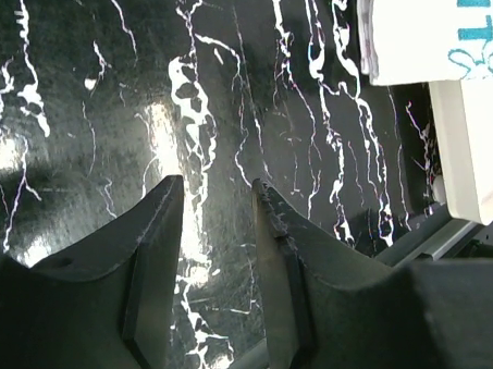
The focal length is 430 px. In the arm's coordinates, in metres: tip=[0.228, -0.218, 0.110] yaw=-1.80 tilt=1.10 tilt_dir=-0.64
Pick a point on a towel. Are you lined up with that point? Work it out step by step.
Towel: at (456, 4)
Where the gripper would land, going straight down: (100, 185)
Gap right in the image ≈ 0.286 m
Gap up in the image ≈ 0.157 m
Image right, in the arm's axes = (cos(yaw), sin(yaw)) = (cos(-1.80), sin(-1.80)) = (-0.227, -0.974)
Image up, in the arm's axes = (-sin(yaw), cos(yaw)) = (0.974, -0.227)
Move = gap right × image right + gap up × image up = 0.286 × (-0.227, -0.974) + 0.157 × (0.974, -0.227) = (0.088, -0.314) m
Goal = tip + move = (0.228, -0.218) + (0.088, -0.314) = (0.316, -0.532) m
Distance to move = √(0.088² + (-0.314)²) = 0.326 m
Lined up (within 0.02 m)? 0.326 ≥ 0.02, so no
